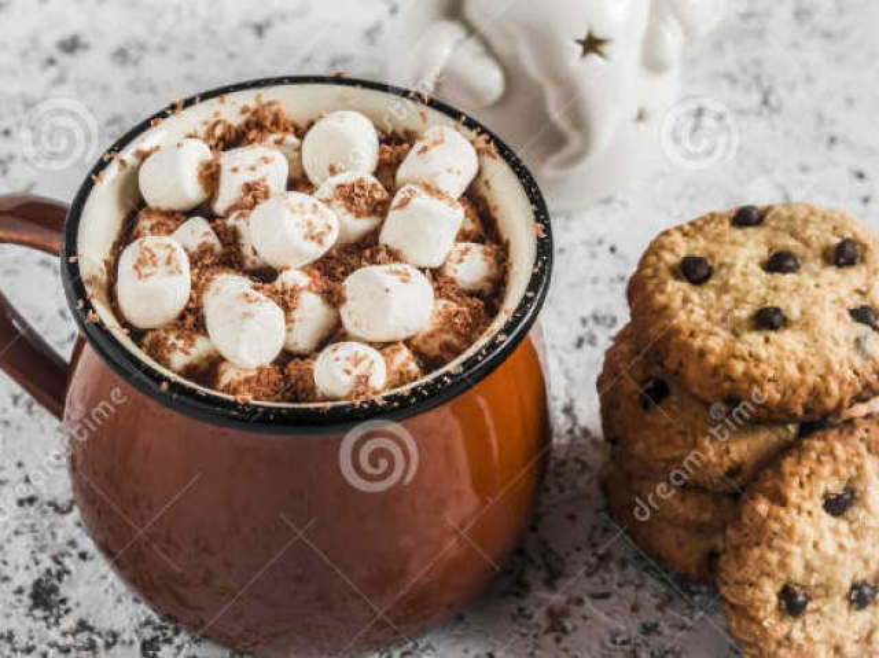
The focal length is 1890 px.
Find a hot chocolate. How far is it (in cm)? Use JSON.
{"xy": [309, 256], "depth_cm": 34.1}
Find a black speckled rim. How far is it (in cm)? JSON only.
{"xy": [312, 414], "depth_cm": 31.3}
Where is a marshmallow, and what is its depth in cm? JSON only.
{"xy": [386, 302], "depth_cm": 32.8}
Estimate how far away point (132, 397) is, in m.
0.33
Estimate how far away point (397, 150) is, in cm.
36.3
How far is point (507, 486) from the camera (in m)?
0.35
